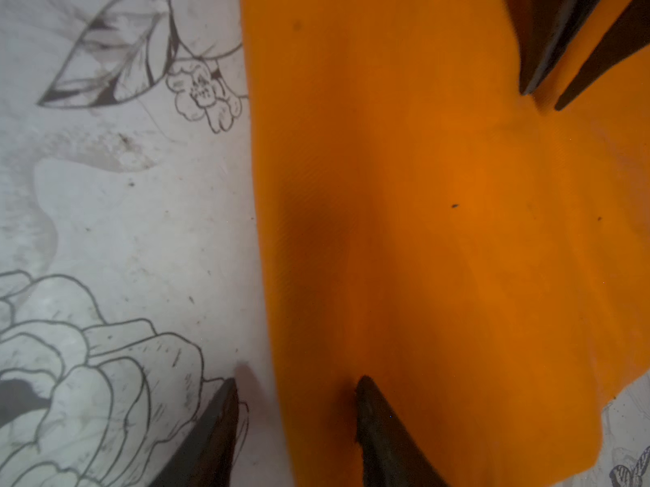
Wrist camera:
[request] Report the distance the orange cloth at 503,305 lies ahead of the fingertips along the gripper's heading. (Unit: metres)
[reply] 0.049 m.
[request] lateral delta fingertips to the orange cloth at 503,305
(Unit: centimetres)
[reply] Looks like 10.3 cm right.
